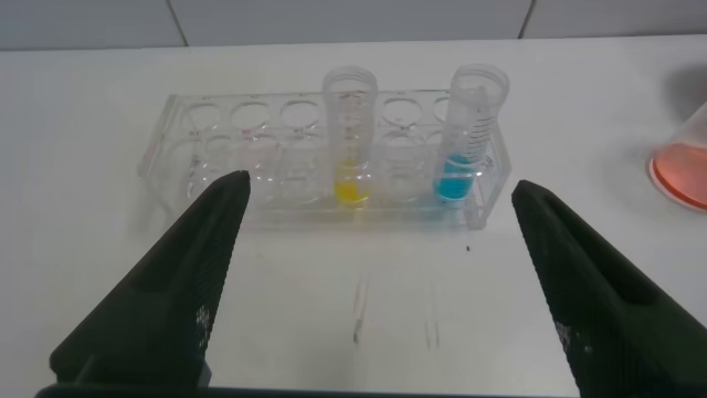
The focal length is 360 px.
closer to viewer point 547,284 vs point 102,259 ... Point 547,284.
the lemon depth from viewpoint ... Not found.
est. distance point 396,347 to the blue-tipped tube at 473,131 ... 146 mm.
